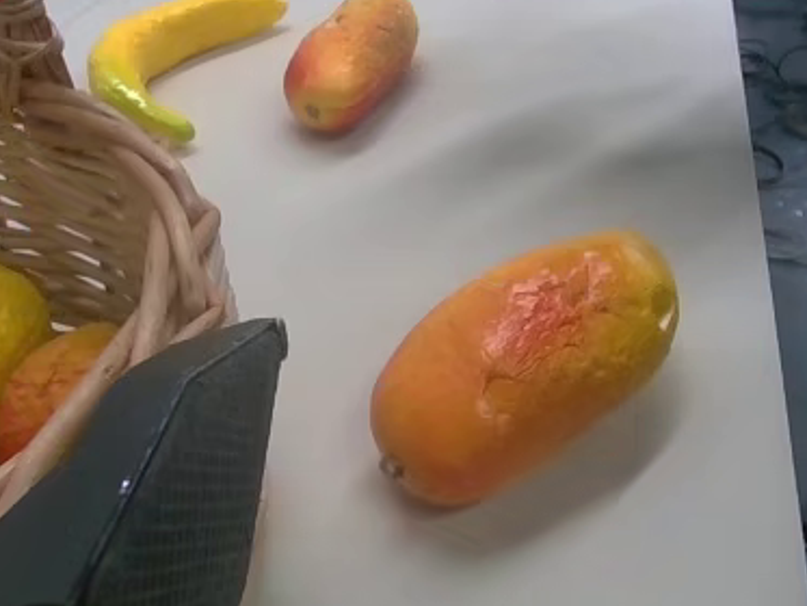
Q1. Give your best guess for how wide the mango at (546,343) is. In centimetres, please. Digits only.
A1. 5.2

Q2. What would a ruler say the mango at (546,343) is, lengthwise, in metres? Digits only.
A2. 0.101

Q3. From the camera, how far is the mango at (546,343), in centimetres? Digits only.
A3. 22.8

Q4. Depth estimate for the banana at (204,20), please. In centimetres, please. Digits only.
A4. 45.9

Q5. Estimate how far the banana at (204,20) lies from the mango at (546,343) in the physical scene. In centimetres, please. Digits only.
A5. 32.5

